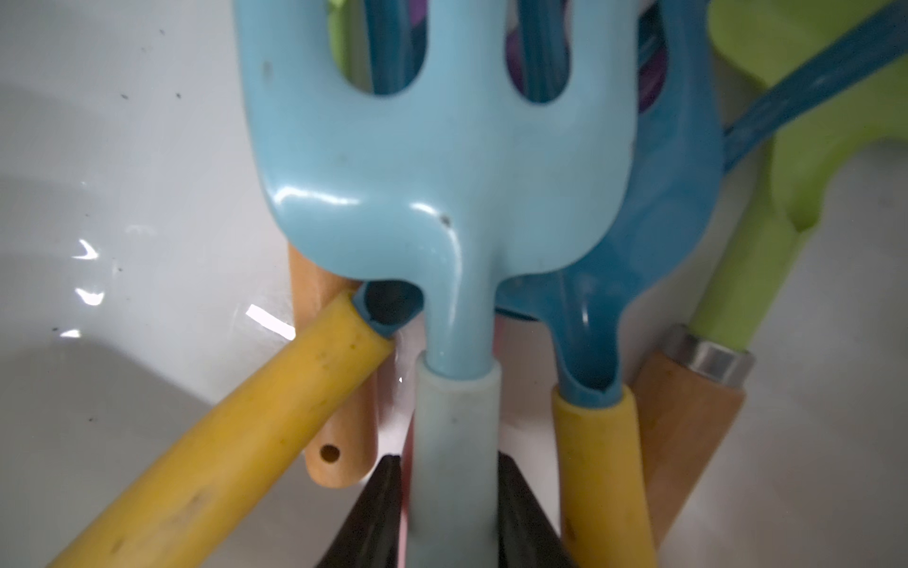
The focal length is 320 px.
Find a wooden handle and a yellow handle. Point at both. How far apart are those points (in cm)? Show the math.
Wooden handle: at (688, 409), depth ≈ 8.4 cm
Yellow handle: at (181, 507), depth ≈ 6.2 cm
Offset in the image plane ≈ 11.7 cm
Depth offset = 8.4 - 6.2 = 2.2 cm
Total distance = √(offset in the image plane² + depth offset²) = √(11.7² + 2.2²) = 11.9 cm
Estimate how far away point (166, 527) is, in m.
0.062
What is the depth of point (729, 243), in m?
0.084
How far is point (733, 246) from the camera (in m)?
0.082
